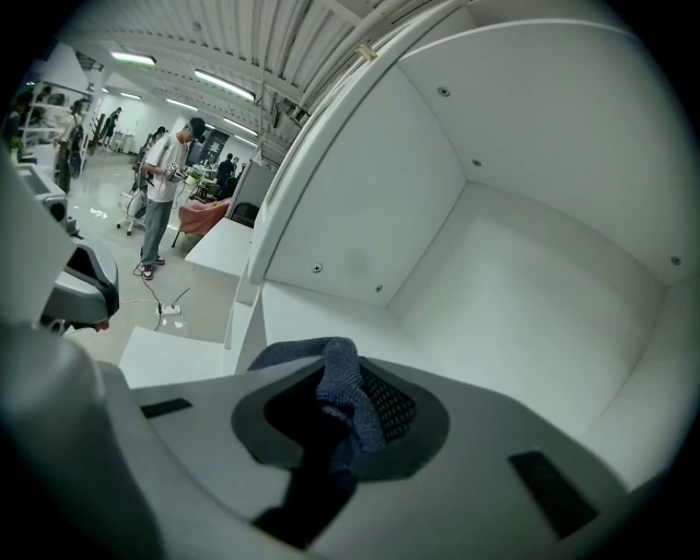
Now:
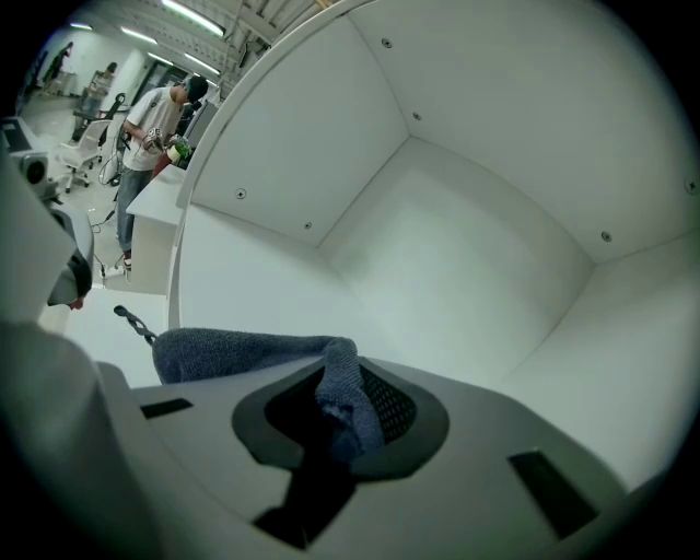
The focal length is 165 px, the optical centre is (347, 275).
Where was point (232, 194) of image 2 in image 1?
[309, 269]
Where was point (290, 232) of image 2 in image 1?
[361, 296]
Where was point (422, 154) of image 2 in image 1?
[485, 200]
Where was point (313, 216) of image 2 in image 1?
[383, 277]
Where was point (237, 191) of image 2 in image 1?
[314, 266]
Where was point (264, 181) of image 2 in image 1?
[338, 252]
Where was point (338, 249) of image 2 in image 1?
[409, 309]
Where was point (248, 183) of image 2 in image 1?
[323, 255]
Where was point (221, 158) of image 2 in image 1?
[295, 233]
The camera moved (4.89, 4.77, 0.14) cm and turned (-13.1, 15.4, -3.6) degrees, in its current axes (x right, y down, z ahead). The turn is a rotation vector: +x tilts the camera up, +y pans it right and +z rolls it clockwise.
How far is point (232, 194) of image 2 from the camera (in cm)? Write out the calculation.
In image 1: (309, 269)
Lens distortion: too large to triangulate
Estimated depth ≈ 17.8 cm
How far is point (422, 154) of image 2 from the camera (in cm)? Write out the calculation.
In image 1: (485, 200)
Lens distortion: too large to triangulate
Estimated depth ≈ 24.4 cm
